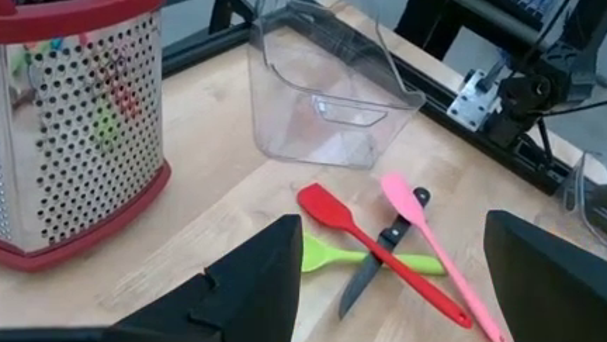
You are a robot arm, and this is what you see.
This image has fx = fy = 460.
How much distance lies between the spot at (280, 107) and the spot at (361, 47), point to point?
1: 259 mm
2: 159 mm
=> 1: 259 mm
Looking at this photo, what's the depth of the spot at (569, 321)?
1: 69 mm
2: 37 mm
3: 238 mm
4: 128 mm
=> 1: 69 mm
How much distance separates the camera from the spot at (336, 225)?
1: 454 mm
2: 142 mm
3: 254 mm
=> 1: 454 mm
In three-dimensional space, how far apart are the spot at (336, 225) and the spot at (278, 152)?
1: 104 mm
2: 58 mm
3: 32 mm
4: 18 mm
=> 1: 104 mm
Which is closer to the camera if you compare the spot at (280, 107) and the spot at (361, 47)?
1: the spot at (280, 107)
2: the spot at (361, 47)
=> 1: the spot at (280, 107)
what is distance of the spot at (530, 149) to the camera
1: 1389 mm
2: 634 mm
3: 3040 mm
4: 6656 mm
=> 2: 634 mm
